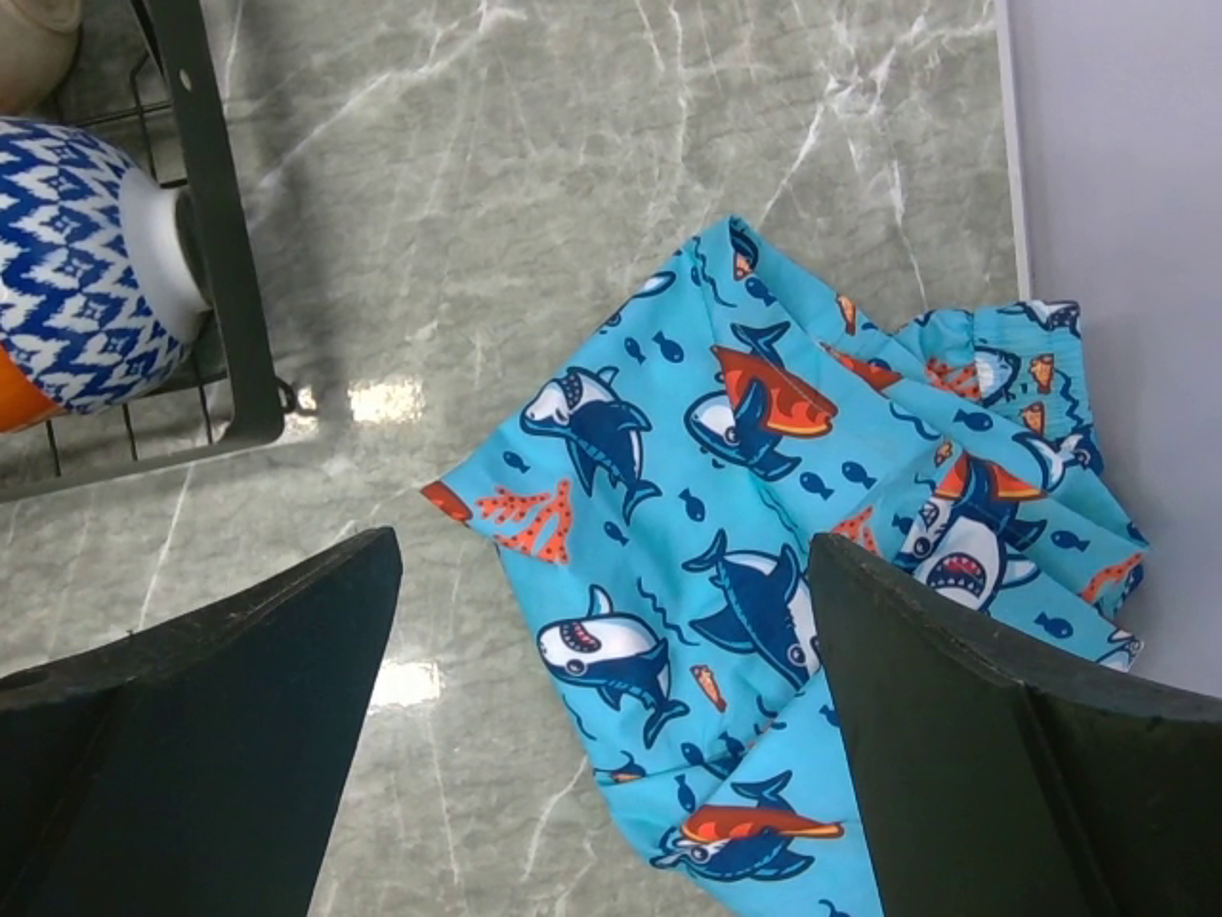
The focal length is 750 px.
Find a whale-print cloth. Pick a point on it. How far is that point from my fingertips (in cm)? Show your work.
Where the fingertips would meet: pixel (598, 547), depth ≈ 14.9 cm
Whale-print cloth: pixel (739, 415), depth ≈ 33.7 cm
Ahead = object depth - fingertip depth = 33.7 - 14.9 = 18.8 cm
Right of the fingertips ≈ 5.7 cm
Down from the fingertips ≈ -3.6 cm
Total distance = √(ahead² + right² + down²) = √(18.8² + 5.7² + (-3.6)²) = 20.0 cm
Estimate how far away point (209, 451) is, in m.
0.317
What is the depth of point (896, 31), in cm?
37.3
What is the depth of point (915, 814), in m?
0.093
